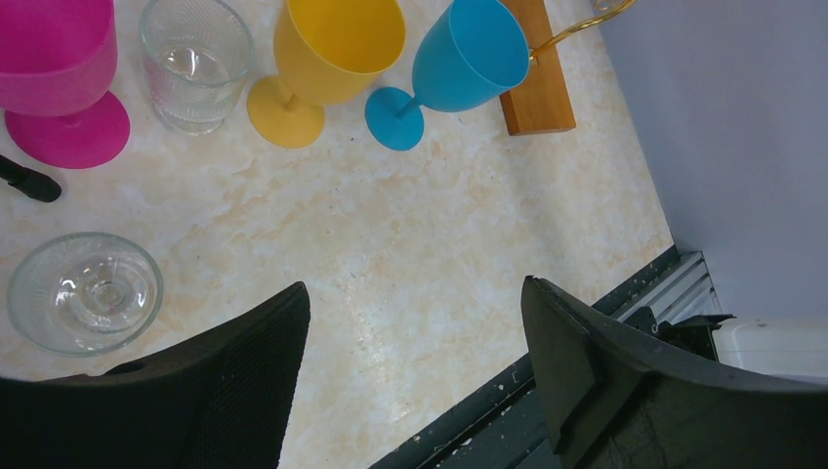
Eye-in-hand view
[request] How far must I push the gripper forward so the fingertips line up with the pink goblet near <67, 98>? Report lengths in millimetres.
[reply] 113 mm.
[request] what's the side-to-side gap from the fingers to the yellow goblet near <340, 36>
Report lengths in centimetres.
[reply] Left 6.3 cm.
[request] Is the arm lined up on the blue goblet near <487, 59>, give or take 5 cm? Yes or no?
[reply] No.
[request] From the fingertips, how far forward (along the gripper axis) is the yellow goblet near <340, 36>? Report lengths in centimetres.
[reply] 24.7 cm.
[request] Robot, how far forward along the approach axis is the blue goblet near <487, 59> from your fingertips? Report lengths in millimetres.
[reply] 287 mm.
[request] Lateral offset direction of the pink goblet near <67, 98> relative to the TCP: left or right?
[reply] Left.
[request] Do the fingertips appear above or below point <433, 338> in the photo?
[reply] Above.
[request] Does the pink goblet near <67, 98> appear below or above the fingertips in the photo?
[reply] Above.
